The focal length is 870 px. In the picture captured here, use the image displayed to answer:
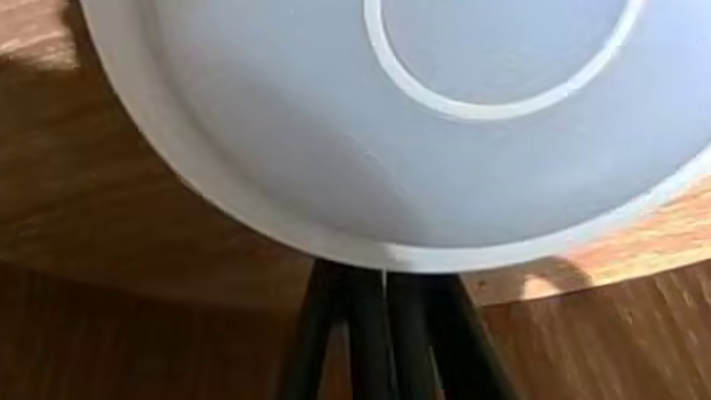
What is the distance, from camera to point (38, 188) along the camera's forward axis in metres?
0.161

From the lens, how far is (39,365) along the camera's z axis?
15.4 centimetres

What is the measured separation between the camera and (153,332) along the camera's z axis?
0.170 metres

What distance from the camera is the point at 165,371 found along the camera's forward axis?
0.164 metres

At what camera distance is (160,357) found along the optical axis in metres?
0.166

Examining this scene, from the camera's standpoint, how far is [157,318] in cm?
17.3

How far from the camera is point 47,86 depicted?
0.150 metres

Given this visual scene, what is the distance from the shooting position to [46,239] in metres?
0.168

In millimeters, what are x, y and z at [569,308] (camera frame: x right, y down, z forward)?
(44, 23, 183)

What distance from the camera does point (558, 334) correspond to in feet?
0.581
